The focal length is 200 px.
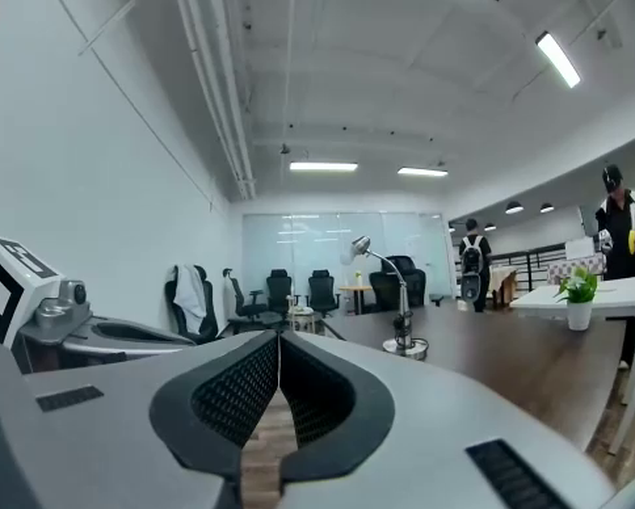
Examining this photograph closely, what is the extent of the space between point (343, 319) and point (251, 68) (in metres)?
3.15

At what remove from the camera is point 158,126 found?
3.487ft

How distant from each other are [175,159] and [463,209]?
20.027 ft

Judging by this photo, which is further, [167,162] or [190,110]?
[190,110]

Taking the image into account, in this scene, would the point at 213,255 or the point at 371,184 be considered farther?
the point at 371,184

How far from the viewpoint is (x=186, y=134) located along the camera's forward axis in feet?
5.30

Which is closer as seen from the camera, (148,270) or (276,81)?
(148,270)

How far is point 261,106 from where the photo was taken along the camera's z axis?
264.5 centimetres

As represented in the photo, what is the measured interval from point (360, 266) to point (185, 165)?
12.501ft

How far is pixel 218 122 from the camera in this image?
1711 millimetres

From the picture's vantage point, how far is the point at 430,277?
4.84 meters

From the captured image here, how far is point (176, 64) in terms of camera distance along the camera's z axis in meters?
1.08

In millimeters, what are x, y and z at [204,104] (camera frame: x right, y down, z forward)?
(-1523, -2082, 1979)

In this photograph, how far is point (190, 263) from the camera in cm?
192.3

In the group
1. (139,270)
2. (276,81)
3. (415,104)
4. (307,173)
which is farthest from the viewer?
(307,173)

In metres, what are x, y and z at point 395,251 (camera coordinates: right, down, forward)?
(1.859, -0.057, 4.657)

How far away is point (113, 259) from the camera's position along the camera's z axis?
0.76m

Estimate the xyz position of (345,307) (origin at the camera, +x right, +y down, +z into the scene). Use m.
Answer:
(0.597, 1.109, 4.142)

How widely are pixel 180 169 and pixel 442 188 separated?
628.5 cm

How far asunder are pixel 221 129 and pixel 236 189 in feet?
7.36

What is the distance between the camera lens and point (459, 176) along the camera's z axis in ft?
14.90

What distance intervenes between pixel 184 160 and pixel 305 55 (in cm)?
206.1

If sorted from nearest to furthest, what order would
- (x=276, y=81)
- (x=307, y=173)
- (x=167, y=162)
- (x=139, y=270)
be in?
(x=139, y=270)
(x=167, y=162)
(x=276, y=81)
(x=307, y=173)
